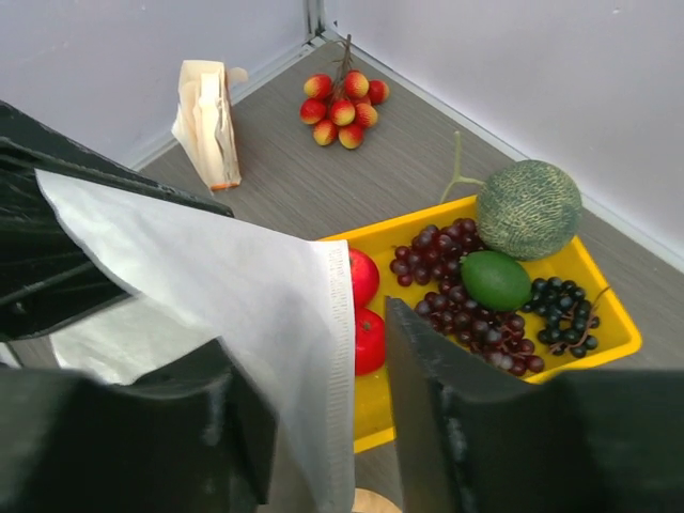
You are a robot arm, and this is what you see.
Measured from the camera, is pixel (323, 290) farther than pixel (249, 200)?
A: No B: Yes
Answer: A
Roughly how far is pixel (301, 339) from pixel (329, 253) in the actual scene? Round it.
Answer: 5 cm.
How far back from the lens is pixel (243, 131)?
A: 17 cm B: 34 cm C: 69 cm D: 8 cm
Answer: C
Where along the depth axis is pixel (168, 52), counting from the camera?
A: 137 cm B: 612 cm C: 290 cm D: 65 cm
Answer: D
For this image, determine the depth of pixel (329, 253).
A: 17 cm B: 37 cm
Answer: A
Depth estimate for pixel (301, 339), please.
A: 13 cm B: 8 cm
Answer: A
